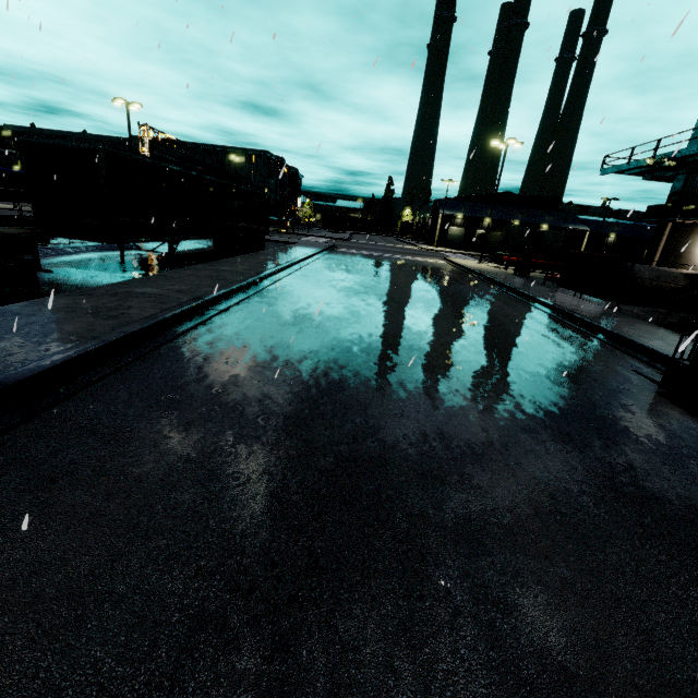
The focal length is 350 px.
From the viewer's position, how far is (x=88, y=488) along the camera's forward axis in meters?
3.08

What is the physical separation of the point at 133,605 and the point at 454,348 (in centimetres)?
717

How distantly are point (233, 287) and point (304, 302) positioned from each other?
7.01 ft

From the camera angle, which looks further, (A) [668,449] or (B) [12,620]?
(A) [668,449]

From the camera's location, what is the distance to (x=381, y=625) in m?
2.28

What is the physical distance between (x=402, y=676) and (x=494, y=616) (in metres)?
0.79

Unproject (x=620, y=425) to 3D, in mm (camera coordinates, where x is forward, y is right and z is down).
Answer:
(5328, 4138, 1174)

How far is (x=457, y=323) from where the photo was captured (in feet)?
34.2

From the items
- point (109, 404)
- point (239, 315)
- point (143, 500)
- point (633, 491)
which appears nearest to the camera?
point (143, 500)

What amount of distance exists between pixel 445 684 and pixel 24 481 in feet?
12.0

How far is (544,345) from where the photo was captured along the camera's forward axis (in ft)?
30.2

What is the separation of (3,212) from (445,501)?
42.5m

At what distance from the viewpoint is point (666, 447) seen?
15.9 feet

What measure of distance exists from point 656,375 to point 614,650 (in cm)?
766

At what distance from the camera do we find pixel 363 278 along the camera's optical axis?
17031 millimetres

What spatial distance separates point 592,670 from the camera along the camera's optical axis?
2.17m

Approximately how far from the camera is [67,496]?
2.97 meters

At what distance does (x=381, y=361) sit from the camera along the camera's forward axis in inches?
267

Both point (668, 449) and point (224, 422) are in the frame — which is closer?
point (224, 422)

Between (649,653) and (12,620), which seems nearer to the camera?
(12,620)

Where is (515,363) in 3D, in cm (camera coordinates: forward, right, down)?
(753, 359, 32)

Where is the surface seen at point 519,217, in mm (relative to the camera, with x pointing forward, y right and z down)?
(57625, 28182, -21699)

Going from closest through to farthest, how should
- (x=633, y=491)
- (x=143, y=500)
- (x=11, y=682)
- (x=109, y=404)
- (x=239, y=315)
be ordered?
(x=11, y=682) → (x=143, y=500) → (x=633, y=491) → (x=109, y=404) → (x=239, y=315)
